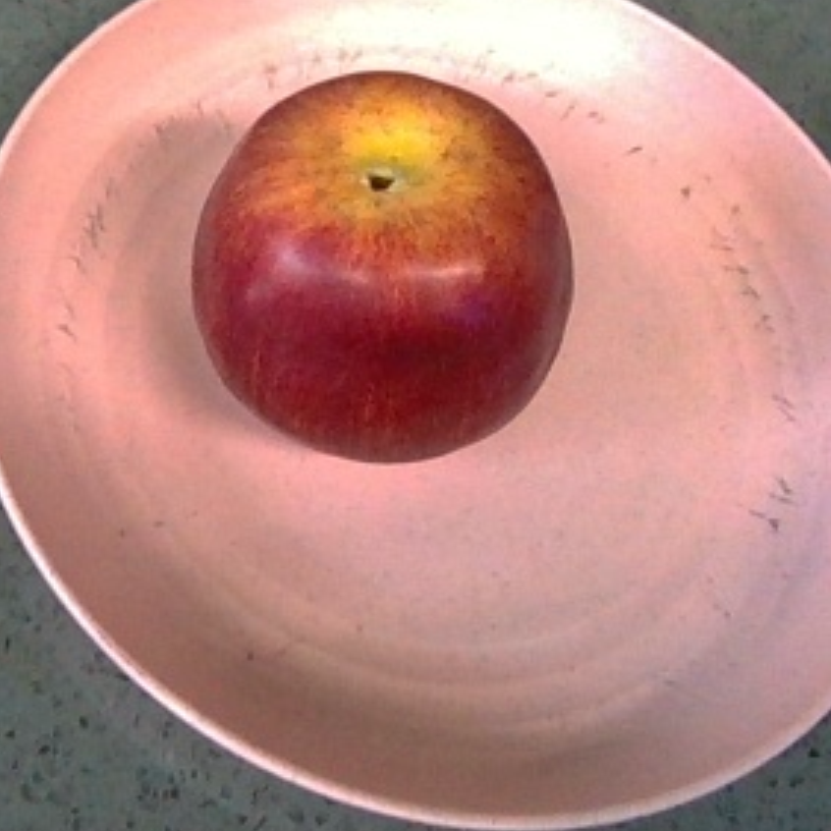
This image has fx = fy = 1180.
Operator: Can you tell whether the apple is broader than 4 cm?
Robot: Yep
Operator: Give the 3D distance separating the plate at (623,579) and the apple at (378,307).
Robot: Approximately 9.5 cm
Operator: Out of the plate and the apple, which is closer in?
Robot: The apple
